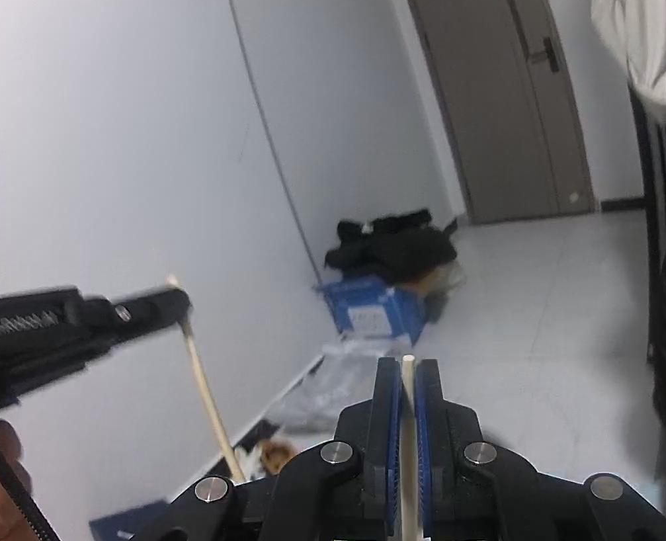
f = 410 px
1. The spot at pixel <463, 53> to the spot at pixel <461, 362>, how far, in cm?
Approx. 187.5 cm.
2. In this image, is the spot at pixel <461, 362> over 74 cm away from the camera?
Yes.
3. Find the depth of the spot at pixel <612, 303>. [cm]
Approx. 122.2 cm.
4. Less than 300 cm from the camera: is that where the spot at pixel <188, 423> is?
Yes.
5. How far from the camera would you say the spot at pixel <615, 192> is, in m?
Approx. 1.944 m.
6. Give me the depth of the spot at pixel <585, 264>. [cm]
Approx. 155.4 cm.
